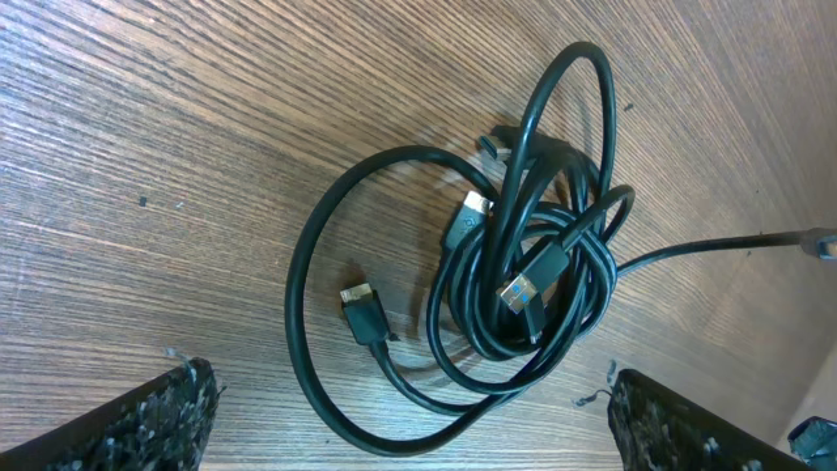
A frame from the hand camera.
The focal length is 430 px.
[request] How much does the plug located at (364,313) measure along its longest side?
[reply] 2.5 cm
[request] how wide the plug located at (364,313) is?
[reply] 1.4 cm
